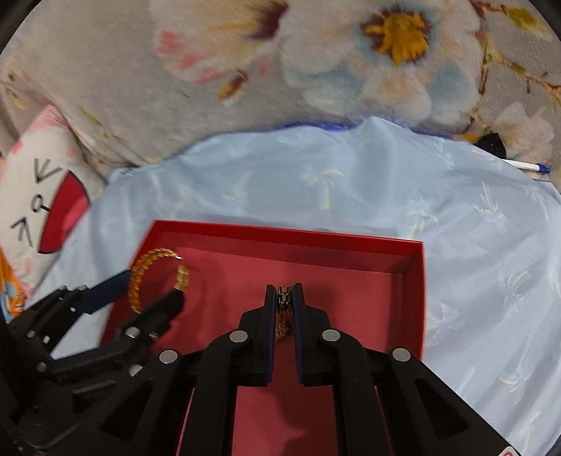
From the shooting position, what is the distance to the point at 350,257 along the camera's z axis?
165 mm

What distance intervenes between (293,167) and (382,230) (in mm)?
113

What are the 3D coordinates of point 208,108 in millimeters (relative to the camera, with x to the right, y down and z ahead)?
(-99, -164, 271)

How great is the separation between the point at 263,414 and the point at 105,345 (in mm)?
122

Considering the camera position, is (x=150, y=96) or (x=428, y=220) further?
(x=150, y=96)

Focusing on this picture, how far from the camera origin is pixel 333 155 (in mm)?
230

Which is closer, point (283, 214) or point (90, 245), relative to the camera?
point (283, 214)

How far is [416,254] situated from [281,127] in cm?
23.5

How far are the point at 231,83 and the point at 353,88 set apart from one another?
0.143 meters

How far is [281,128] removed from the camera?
287mm

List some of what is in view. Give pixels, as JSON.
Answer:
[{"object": "gold chain", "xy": [283, 312]}]

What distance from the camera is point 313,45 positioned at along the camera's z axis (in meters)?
0.170

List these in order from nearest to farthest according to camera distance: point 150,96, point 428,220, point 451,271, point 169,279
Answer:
1. point 451,271
2. point 428,220
3. point 169,279
4. point 150,96

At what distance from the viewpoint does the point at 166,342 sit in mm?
177

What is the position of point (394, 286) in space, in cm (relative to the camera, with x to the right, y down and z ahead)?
(9.1, 4.6, 16.1)

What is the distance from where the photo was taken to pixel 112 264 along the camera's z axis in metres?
0.249

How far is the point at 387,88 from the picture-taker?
0.193m

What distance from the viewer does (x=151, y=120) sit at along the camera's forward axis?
291 millimetres
